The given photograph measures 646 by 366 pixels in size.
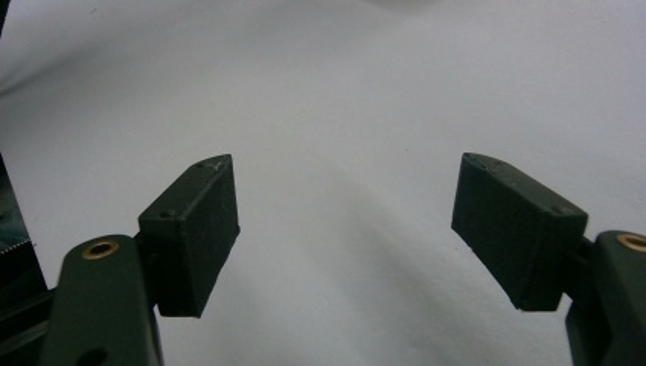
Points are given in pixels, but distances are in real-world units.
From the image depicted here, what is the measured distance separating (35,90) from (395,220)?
1.101 feet

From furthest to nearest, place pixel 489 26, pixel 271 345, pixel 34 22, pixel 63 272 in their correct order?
pixel 34 22 → pixel 489 26 → pixel 271 345 → pixel 63 272

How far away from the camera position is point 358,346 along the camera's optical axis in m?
0.131

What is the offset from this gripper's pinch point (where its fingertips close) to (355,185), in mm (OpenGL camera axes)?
(9, 5, -62)

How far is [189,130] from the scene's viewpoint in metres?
0.224

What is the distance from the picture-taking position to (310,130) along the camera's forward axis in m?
0.201

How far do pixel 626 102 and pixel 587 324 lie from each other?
0.160 metres

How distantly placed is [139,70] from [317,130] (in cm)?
18.0

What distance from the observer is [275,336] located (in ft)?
0.461

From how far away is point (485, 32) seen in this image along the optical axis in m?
0.217

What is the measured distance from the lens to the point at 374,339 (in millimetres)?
132

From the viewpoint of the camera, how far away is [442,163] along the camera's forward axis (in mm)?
170

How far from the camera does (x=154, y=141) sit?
22.5 centimetres

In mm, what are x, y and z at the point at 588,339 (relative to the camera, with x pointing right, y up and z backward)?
(52, -30, -64)

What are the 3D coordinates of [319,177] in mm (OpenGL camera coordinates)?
(-2, 3, -181)

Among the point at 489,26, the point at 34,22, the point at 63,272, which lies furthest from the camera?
the point at 34,22

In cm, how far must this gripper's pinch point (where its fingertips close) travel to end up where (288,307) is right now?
6.4

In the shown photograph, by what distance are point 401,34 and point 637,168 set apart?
15.6 cm

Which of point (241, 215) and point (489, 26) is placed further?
point (489, 26)

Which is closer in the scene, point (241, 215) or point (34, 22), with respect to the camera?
point (241, 215)

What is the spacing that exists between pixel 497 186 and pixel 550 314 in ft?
0.245

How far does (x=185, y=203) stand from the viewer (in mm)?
74

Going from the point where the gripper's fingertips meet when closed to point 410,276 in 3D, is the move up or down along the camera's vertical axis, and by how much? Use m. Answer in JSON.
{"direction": "down", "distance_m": 0.034}

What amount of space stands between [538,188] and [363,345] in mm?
89

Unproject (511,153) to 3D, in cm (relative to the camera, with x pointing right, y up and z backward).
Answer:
(9.4, 1.5, -16.5)

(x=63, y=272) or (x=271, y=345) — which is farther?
(x=271, y=345)

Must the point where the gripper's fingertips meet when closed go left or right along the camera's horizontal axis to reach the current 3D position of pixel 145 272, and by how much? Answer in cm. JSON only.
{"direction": "left", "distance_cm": 4.4}
